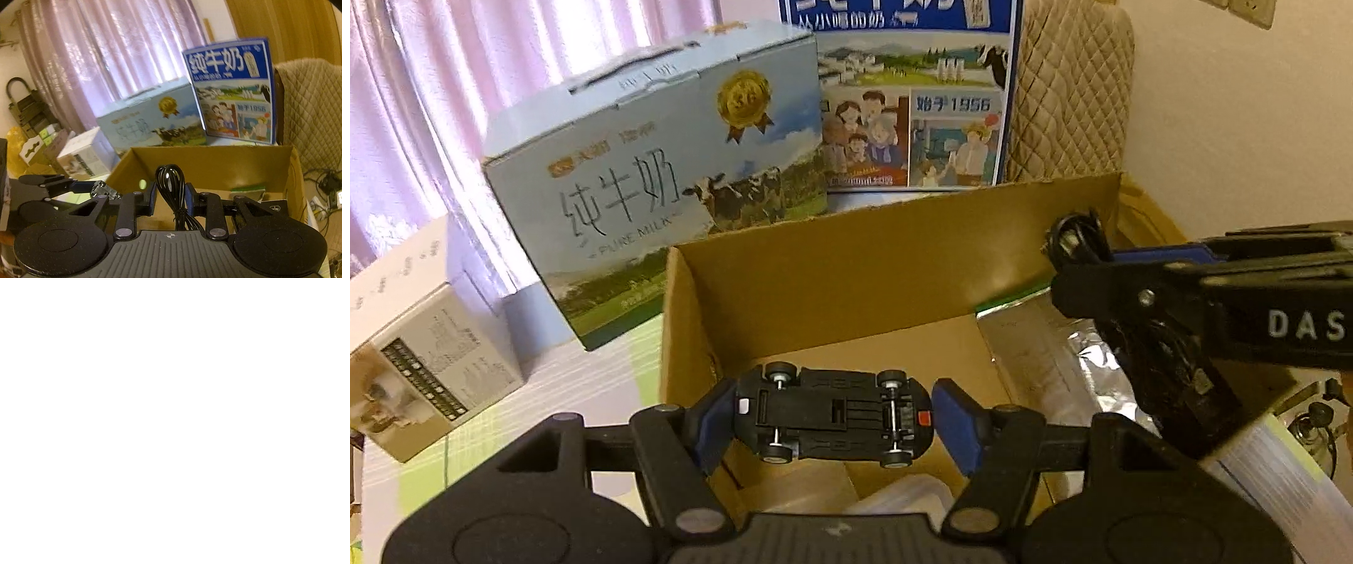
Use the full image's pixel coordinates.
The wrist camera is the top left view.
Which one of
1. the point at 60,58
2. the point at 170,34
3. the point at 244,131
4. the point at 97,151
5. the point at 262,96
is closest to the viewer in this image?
the point at 262,96

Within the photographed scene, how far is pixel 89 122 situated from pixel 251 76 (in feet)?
5.29

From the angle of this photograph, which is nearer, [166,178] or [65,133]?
[166,178]

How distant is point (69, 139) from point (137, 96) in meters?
0.94

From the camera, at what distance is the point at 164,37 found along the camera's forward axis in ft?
3.37

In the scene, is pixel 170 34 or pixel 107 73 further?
pixel 107 73

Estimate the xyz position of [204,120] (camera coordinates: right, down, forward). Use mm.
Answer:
(103, -87, 481)

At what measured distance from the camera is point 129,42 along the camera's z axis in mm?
1064

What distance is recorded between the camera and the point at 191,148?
289 millimetres

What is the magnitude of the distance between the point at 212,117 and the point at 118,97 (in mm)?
1122

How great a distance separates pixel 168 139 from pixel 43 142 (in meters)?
1.42

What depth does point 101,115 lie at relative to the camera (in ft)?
1.36

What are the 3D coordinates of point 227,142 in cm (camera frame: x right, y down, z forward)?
(16.9, -1.8, 45.9)

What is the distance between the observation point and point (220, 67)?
0.34m

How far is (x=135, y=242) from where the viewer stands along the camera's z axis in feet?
0.17

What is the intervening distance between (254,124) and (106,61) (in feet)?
4.20

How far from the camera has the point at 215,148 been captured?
10.51 inches

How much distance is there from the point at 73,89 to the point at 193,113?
1.48 meters

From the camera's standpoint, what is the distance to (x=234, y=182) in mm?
302

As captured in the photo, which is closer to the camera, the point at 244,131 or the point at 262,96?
the point at 262,96

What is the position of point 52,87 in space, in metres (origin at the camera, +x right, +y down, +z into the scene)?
(-1.308, -0.674, 1.311)

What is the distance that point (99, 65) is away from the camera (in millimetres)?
1158

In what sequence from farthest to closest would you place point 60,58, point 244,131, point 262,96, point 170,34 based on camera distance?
point 60,58 > point 170,34 > point 244,131 > point 262,96
